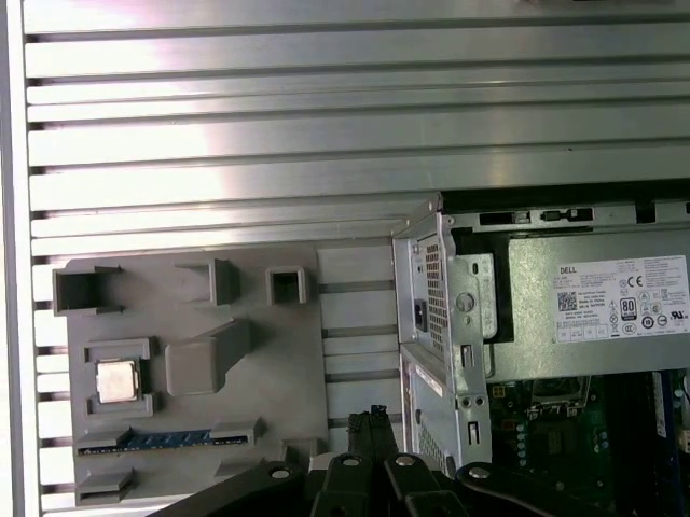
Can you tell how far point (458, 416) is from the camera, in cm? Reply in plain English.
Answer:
The range from the camera to point (458, 416) is 21.0cm.
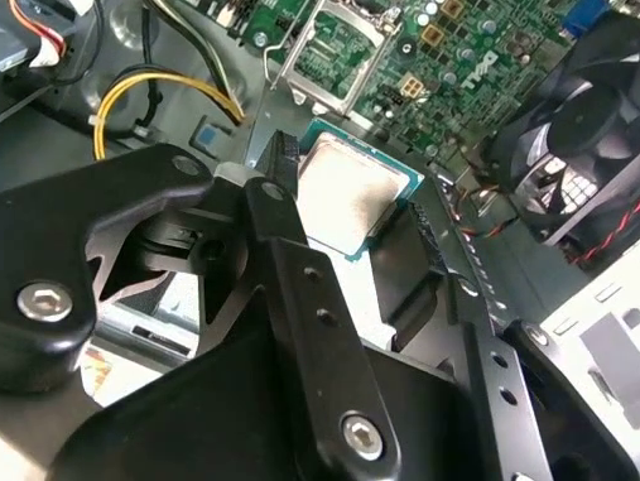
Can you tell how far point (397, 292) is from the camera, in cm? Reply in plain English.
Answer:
The range from the camera to point (397, 292) is 13.6cm.
